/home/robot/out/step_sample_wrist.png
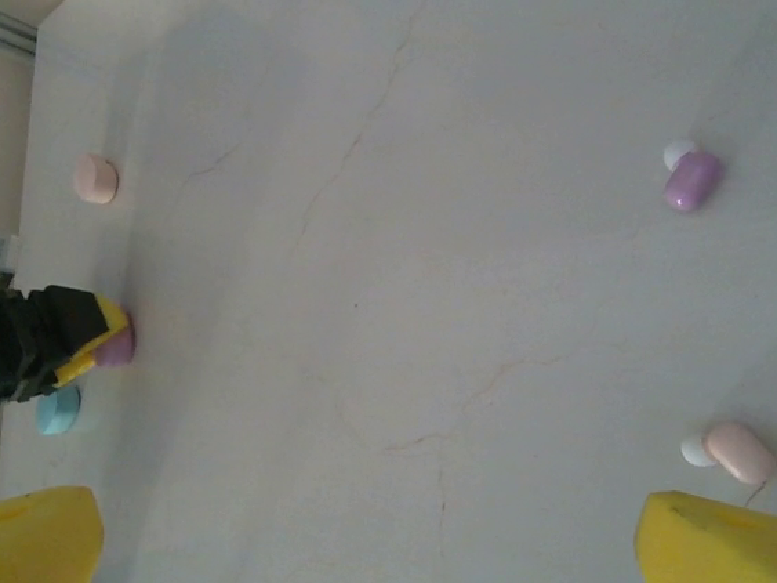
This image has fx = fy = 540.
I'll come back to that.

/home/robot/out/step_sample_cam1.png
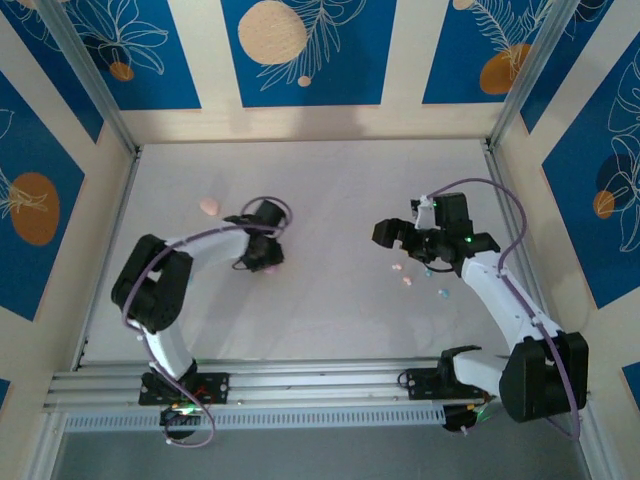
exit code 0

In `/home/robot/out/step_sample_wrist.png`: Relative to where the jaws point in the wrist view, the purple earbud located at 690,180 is 1.2 inches up.
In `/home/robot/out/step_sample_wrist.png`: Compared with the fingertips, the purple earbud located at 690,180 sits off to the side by 4.7 inches to the right.
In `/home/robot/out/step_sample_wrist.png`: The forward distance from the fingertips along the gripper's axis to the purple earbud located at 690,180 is 5.2 inches.
